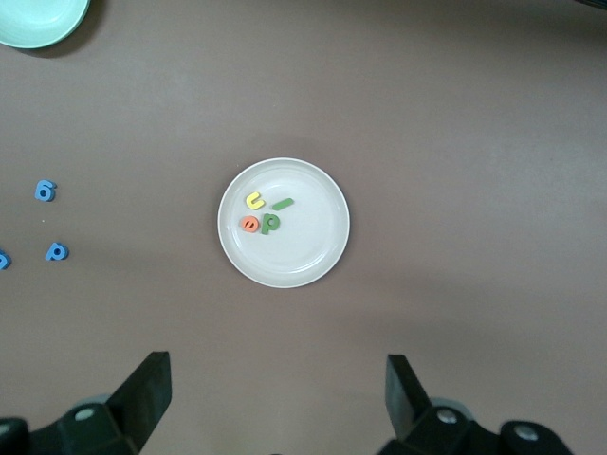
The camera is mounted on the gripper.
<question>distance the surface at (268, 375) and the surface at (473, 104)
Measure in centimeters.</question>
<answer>Approximately 54.0 centimeters</answer>
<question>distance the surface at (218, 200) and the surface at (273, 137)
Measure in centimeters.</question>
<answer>Approximately 13.0 centimeters</answer>
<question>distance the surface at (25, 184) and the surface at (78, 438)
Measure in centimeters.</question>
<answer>Approximately 63.2 centimeters</answer>
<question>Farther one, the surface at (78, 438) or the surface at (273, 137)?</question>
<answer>The surface at (273, 137)</answer>
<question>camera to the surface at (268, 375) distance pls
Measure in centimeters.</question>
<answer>Approximately 61.5 centimeters</answer>
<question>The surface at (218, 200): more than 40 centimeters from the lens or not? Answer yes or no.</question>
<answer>Yes</answer>
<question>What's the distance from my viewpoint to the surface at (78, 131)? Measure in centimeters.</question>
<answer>Approximately 56.5 centimeters</answer>
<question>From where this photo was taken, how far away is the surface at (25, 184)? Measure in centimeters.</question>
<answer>Approximately 57.9 centimeters</answer>
